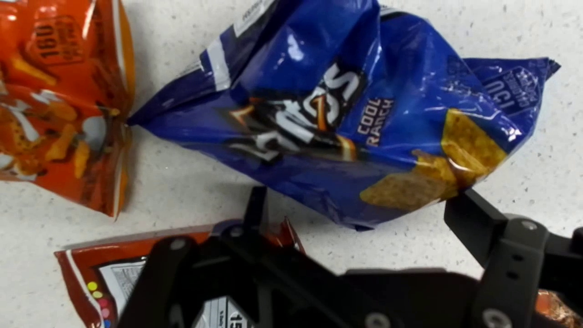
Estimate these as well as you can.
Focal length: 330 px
The blue Cool Ranch bag near (314,114) is at a depth of 12.2 centimetres.
The distance from point (99,47) to the orange bag near (63,105) is 2.7 centimetres.
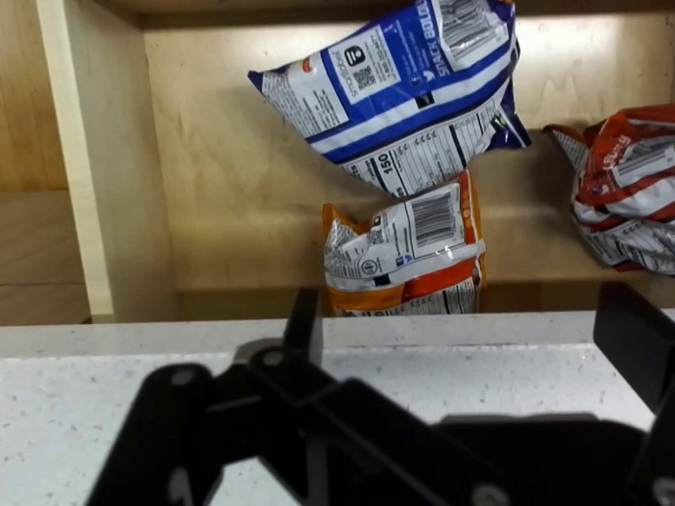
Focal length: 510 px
Point (74,187) is at a depth of 27.3 centimetres.
The distance from point (86,34) to point (252,150) is 11.5 centimetres.
